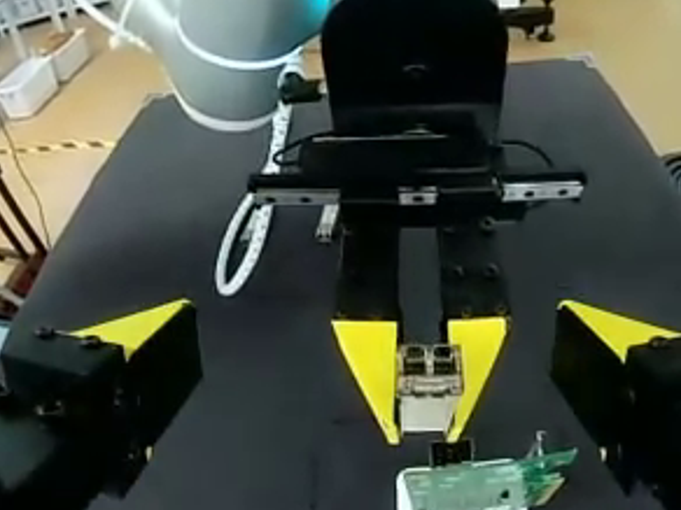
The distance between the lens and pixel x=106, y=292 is 45.4 centimeters.
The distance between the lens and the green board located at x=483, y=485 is 18.4 centimeters.
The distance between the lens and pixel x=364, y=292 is 16.7 centimeters.
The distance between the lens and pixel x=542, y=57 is 199.6 centimeters.
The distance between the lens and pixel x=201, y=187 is 54.1 centimeters.
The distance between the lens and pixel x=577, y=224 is 41.6 centimeters.
